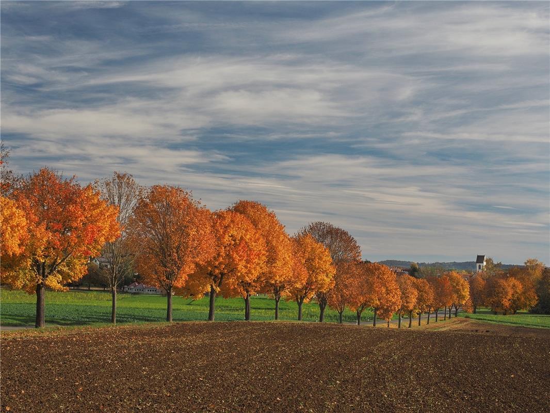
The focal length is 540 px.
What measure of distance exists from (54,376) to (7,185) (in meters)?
22.9

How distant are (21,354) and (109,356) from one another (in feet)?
13.6

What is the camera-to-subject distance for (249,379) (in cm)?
2431

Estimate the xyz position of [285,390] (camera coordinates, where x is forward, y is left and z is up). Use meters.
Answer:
(22.61, -0.42, -7.74)

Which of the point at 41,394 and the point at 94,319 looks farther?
the point at 94,319

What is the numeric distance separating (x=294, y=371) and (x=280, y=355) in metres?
5.53

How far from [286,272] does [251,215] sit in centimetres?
830

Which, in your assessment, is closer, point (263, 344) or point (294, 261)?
point (263, 344)

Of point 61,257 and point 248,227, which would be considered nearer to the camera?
point 61,257

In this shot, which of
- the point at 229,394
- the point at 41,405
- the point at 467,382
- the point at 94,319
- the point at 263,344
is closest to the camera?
the point at 41,405

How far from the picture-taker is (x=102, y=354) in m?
28.2

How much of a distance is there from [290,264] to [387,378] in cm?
4025

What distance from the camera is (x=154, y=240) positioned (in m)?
51.8

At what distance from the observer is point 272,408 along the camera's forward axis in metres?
19.5

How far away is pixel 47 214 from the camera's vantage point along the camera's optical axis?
40.3 m

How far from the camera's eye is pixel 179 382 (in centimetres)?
2281

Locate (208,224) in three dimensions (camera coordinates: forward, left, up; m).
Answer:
(53.28, 6.58, -1.77)

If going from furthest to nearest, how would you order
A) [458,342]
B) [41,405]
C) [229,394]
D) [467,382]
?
[458,342] → [467,382] → [229,394] → [41,405]

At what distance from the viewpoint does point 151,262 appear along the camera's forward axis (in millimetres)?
51781

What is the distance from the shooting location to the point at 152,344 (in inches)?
1323

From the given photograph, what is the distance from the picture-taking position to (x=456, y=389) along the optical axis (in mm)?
25734

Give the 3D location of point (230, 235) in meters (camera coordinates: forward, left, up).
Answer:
(57.56, 4.78, -3.12)

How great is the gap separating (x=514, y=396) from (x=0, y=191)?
115 ft
